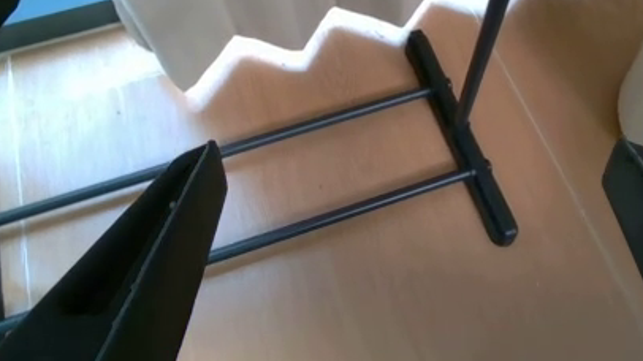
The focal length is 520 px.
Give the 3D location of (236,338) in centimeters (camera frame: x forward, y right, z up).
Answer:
(74.7, -11.8, -22.2)

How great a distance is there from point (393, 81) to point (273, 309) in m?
0.438

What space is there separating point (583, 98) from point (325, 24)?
0.485 m

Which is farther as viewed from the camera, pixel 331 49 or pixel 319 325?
pixel 331 49

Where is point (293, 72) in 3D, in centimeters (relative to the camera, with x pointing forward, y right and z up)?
(93.0, -4.8, 19.3)

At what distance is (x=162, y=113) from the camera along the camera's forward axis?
0.906 m

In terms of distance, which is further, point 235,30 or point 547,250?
point 235,30

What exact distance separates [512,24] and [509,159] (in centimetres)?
29.0

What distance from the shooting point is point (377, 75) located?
0.916 meters

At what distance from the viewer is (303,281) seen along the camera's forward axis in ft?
2.532

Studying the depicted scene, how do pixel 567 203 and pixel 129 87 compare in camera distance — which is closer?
pixel 567 203

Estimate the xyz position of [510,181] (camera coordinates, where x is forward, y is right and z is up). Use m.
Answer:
(0.809, 0.305, -0.001)

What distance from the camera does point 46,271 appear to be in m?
0.818

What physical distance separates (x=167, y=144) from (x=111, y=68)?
19.1 cm

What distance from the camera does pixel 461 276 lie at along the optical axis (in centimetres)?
75.3

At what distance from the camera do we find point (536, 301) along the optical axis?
2.385 ft

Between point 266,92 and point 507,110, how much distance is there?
0.418m

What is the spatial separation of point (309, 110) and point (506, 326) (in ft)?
1.545

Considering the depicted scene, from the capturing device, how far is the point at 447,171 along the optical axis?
825mm

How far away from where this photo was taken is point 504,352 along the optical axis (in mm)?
702

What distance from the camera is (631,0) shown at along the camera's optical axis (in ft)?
3.112
